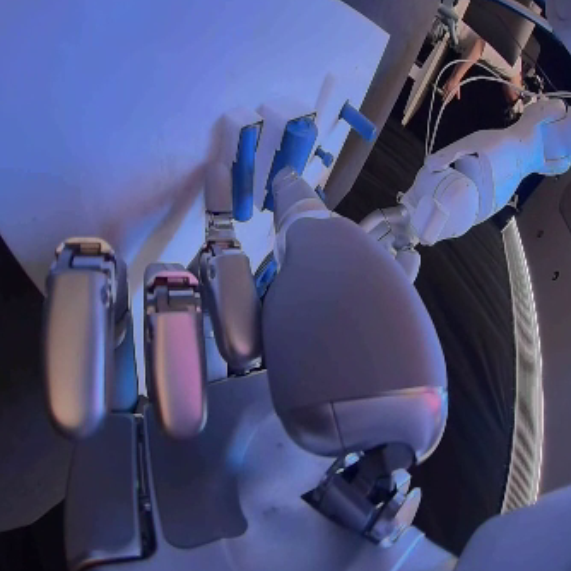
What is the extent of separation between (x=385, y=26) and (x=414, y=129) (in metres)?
2.142

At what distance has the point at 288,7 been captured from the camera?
0.086 metres

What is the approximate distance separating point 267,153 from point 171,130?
67 mm

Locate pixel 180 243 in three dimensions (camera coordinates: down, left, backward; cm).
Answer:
(-2.1, 7.1, -14.4)

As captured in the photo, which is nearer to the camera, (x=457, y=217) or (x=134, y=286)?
(x=134, y=286)

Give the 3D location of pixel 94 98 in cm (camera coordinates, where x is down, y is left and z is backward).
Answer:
(-4.9, 6.4, -4.9)

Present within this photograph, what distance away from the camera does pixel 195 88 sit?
0.264ft

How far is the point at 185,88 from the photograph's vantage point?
3.01 inches

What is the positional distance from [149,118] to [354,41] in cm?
19.7

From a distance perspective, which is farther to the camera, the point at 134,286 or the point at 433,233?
the point at 433,233

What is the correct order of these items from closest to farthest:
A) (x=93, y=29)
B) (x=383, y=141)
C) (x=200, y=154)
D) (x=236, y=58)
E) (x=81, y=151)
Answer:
(x=93, y=29), (x=81, y=151), (x=236, y=58), (x=200, y=154), (x=383, y=141)

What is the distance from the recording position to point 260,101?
120 mm

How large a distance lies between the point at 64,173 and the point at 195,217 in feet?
0.292

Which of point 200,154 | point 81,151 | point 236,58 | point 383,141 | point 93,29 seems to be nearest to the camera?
point 93,29

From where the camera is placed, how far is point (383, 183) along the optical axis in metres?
1.573

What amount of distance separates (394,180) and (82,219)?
75.46 inches

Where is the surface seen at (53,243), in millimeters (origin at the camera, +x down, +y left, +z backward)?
(-10, 96, -64)

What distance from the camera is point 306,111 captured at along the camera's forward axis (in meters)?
0.140

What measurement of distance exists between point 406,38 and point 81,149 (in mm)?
489

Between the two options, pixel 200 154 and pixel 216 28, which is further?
pixel 200 154

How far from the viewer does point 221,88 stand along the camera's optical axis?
9.1cm

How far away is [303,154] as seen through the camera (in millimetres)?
142

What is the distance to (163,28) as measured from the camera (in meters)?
0.052
